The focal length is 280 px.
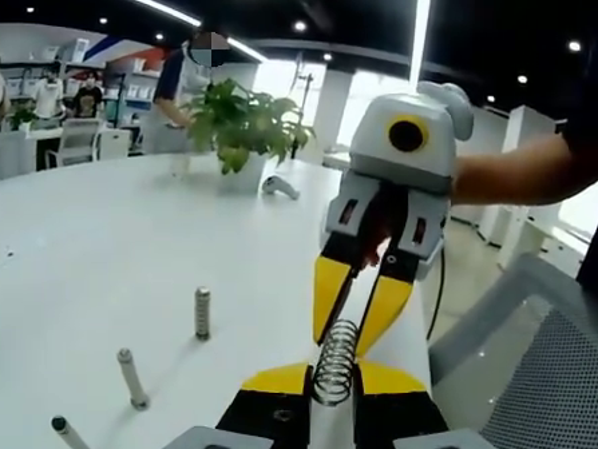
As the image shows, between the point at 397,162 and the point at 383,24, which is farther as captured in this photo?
the point at 383,24

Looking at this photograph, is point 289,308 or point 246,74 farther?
point 246,74

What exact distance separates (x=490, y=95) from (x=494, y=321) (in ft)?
18.143

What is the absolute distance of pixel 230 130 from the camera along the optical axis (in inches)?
29.47

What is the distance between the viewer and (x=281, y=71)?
15.685ft

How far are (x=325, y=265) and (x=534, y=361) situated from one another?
22.9 centimetres

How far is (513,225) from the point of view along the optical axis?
3.315 meters

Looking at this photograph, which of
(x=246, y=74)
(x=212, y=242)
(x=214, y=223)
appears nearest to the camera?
(x=212, y=242)

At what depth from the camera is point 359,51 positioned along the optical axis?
4.270m

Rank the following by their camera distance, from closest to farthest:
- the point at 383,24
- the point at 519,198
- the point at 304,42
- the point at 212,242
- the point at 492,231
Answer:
1. the point at 519,198
2. the point at 212,242
3. the point at 383,24
4. the point at 492,231
5. the point at 304,42

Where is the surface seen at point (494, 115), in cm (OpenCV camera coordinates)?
(371.9, -220.1, 426.2)

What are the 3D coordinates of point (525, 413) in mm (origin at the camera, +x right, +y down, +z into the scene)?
(190, 169, 145)

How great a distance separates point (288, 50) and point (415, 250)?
5.691 metres

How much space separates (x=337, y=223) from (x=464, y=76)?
517.8cm

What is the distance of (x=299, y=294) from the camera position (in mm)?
369

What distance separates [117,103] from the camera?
2825mm

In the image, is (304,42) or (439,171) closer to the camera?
(439,171)

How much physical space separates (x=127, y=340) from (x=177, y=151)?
1.312 meters

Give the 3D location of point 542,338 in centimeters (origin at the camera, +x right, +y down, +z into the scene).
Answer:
(22.7, 11.0, 17.7)

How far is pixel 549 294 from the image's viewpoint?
7.47 inches

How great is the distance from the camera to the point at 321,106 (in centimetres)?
500.2

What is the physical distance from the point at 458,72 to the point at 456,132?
5.063 m

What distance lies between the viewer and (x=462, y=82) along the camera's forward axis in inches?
155.72
